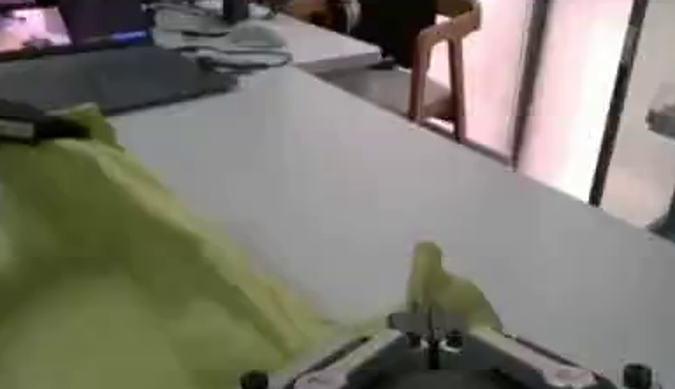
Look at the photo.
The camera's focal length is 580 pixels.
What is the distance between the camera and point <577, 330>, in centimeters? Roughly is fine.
38 centimeters from the camera.

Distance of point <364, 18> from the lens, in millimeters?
I'd say 2022 millimeters.

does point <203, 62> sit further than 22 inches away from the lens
Yes

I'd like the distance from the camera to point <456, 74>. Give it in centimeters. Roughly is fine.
The camera is 176 centimeters from point <456, 74>.

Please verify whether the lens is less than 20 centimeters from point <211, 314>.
No

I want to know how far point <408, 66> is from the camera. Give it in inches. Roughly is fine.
Depth: 80 inches.

